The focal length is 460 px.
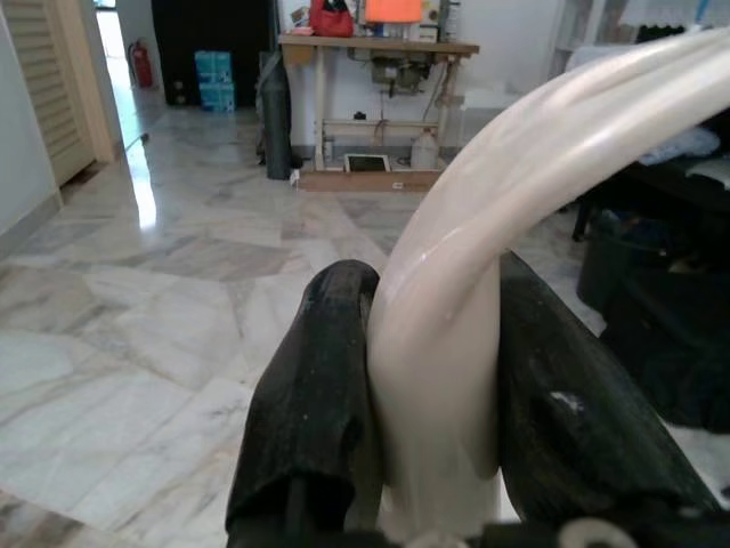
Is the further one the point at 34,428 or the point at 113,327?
the point at 113,327

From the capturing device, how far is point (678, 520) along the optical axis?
0.07 meters

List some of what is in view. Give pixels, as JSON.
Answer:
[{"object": "dustpan handle", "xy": [526, 182]}]

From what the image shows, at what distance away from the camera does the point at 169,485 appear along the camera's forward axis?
2.868 feet

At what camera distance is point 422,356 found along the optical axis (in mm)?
61

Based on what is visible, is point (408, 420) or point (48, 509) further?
point (48, 509)

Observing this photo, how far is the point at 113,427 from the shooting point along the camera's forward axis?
38.56 inches

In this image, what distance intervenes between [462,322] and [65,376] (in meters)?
1.30

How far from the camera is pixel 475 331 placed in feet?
0.20

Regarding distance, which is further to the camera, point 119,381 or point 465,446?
point 119,381

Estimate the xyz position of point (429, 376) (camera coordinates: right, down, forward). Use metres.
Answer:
(0.009, 0.015, 0.062)

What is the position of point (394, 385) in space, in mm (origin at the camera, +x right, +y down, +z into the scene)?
(4, 16, 65)

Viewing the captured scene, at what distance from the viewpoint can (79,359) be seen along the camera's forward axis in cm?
115.4

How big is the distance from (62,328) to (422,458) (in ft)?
4.80

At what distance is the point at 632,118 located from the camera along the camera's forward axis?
8.3 cm

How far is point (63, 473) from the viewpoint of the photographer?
885 millimetres

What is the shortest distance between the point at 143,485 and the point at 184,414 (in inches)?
6.75

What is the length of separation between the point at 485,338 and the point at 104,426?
112.8 cm
